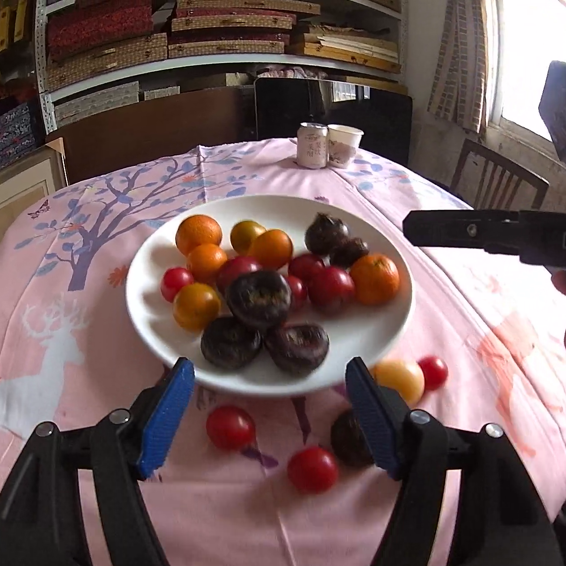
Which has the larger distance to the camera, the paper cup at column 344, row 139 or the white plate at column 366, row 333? Probably the paper cup.
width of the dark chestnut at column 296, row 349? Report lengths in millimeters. Around 41 mm across.
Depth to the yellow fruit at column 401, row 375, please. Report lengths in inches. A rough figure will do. Depth: 6 in.
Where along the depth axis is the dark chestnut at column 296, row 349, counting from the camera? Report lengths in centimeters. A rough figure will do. I'd say 18 cm.
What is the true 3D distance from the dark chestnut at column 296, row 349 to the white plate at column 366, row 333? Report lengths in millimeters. I'd say 71 mm.
